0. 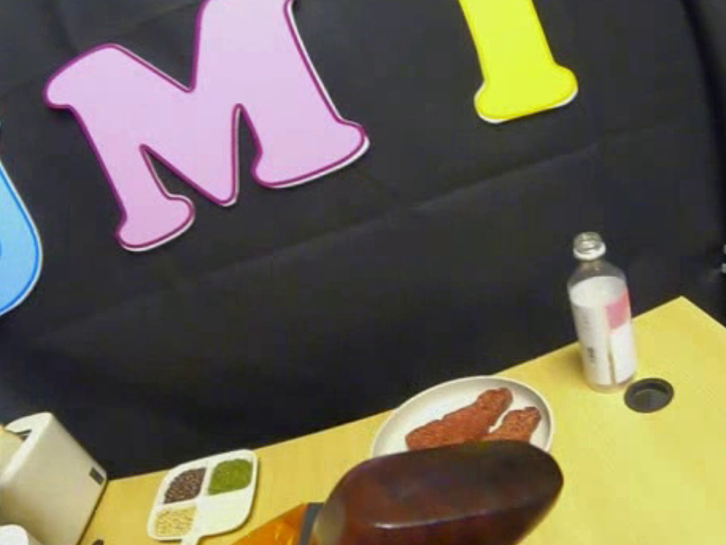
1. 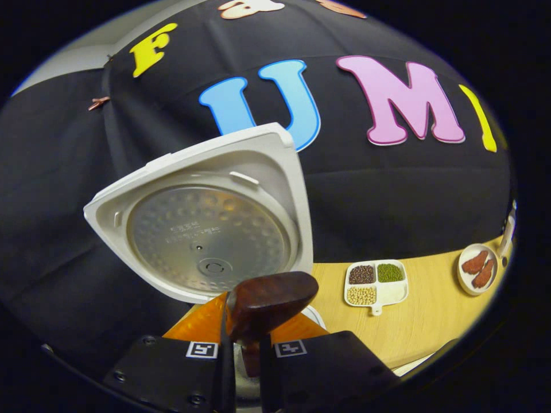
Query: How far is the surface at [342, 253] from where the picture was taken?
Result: The camera is separated from the surface at [342, 253] by 57.8 cm.
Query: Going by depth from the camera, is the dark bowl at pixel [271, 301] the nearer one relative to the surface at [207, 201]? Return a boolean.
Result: True
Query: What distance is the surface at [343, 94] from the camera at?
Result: The depth of the surface at [343, 94] is 36.7 cm.
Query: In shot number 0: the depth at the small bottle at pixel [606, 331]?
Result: Looking through the camera, the small bottle at pixel [606, 331] is about 49.0 cm away.
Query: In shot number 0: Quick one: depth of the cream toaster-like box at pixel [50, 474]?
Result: The image puts the cream toaster-like box at pixel [50, 474] at a depth of 56.3 cm.
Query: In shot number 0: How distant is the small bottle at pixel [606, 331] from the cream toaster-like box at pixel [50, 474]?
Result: Between the cream toaster-like box at pixel [50, 474] and the small bottle at pixel [606, 331], the distance is 73.6 cm.
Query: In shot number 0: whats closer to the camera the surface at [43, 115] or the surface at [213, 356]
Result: In the comparison between the surface at [43, 115] and the surface at [213, 356], the closer to the camera is the surface at [43, 115].
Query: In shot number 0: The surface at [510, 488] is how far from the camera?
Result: Measured from the camera, the surface at [510, 488] is 6.1 cm away.
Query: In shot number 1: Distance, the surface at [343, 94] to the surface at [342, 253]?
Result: The distance of the surface at [343, 94] from the surface at [342, 253] is about 53.9 cm.
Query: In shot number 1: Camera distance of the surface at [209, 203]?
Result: Along the camera's viewing axis, the surface at [209, 203] is 14.4 cm out.
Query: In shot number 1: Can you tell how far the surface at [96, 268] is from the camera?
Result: The depth of the surface at [96, 268] is 50.7 cm.
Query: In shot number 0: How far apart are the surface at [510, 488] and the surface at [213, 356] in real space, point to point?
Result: The segment joining the surface at [510, 488] and the surface at [213, 356] has a length of 72.0 cm.
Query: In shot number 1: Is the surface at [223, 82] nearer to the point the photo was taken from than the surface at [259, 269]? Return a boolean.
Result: False
